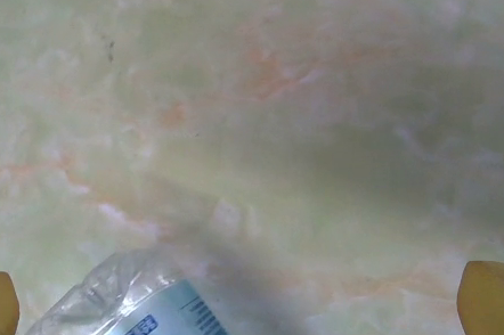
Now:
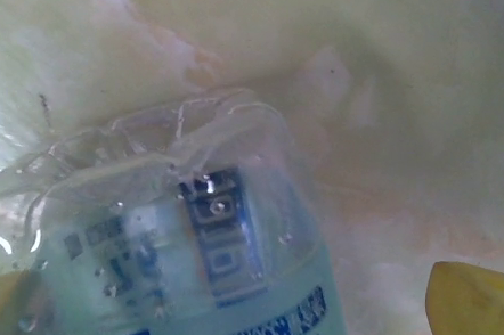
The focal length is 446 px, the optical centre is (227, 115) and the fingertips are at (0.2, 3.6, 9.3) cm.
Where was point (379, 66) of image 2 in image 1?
[251, 199]
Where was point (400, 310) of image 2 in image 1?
out of view
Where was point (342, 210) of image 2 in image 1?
[267, 288]
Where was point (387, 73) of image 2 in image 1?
[257, 201]
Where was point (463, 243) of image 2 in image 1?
[355, 287]
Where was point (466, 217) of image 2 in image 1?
[348, 269]
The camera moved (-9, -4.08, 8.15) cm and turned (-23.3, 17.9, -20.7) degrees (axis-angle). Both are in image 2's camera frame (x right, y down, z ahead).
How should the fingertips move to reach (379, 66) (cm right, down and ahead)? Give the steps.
In image 1: (251, 199)
Lens distortion: small
With the camera's turn undone = (251, 199) rotated by (23.3, -17.9, 20.7) degrees = (111, -6)
Parallax in x = 111 - 379 = -268 px
Pixels from centre = 111 - 227 = -116 px
Depth = (focal length · move right - pixels from centre · move ahead) / parallax = (446 · (-9) - (-116) · 8.15) / (-268) = (-4014 - (-945.4)) / (-268) = -3068.6 / (-268) = 11.4 cm
Right of the camera = (x - centre x) · depth / focal length = (379 - 227) · 11.4 / 446 = 3.9 cm
Down from the camera = (y - centre y) · depth / focal length = (66 - 115) · 11.4 / 446 = -1.3 cm
Offset = (right, down, depth) - fingertips = (3.9, -1.3, 11.4) - (0.2, 3.6, 9.3) = (3.7, -4.9, 2.1) cm
Between the fingers? no
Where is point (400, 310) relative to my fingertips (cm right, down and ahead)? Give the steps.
In image 1: out of view, so can't triangulate
Depth ≈ 12.8 cm
Right of the camera = (x - centre x) · depth / focal length = (400 - 227) · 12.8 / 446 = 5.0 cm
Down from the camera = (y - centre y) · depth / focal length = (310 - 115) · 12.8 / 446 = 5.6 cm
Offset = (right, down, depth) - fingertips = (5.0, 5.6, 12.8) - (0.2, 3.6, 9.3) = (4.8, 2.0, 3.5) cm
Between the fingers? no
